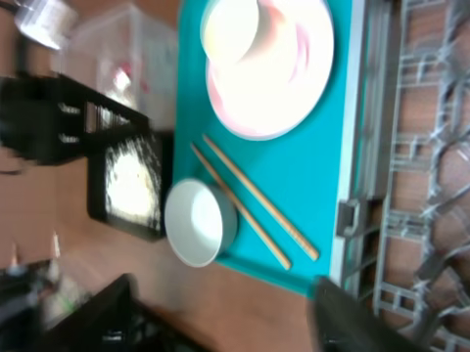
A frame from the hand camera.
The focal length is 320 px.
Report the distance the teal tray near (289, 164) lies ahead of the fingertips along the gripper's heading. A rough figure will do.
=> 0.29m
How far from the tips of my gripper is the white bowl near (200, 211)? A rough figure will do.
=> 0.40m
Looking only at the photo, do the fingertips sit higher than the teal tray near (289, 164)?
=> No
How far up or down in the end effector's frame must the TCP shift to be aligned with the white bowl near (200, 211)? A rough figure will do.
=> 0.18m down
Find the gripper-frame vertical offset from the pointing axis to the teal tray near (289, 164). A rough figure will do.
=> 0.08m down
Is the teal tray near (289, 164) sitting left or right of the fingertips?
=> Right
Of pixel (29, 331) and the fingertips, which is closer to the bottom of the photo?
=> Pixel (29, 331)
